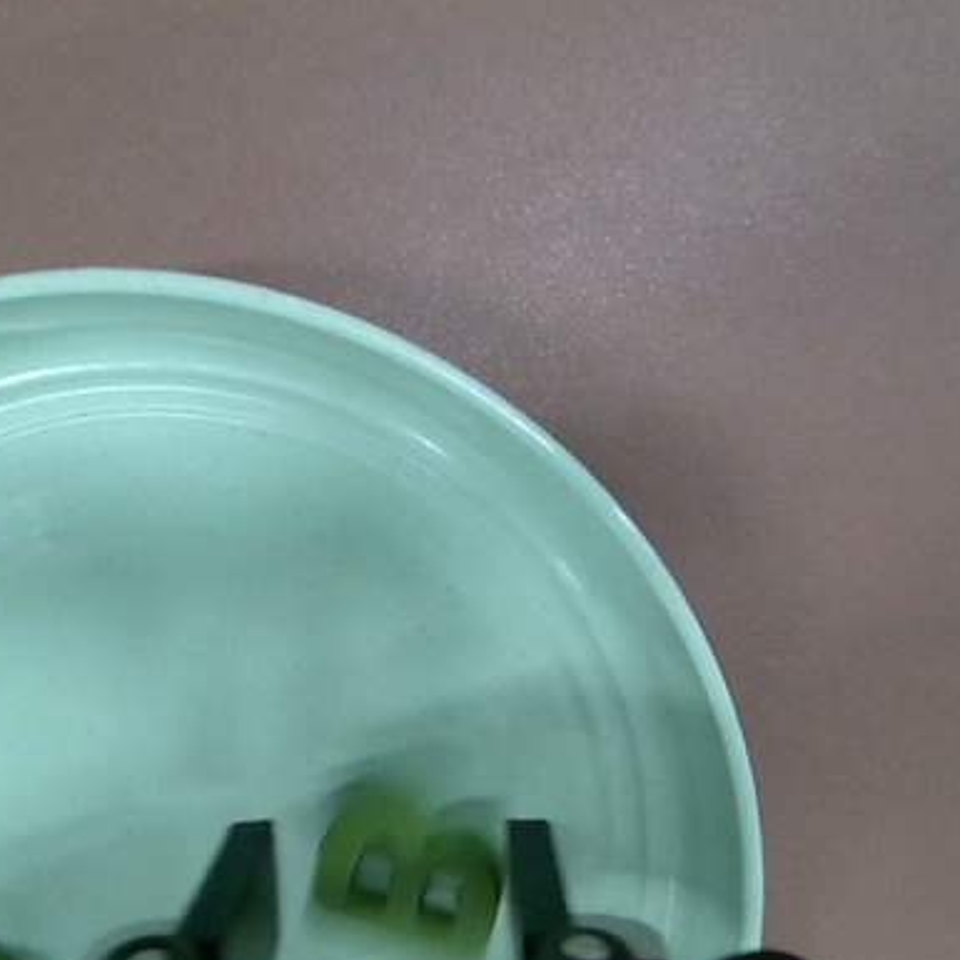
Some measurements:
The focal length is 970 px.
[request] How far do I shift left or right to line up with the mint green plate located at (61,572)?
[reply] 5.6 centimetres left
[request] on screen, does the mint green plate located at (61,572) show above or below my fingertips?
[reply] above
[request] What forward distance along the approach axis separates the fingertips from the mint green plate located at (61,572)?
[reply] 0.6 centimetres
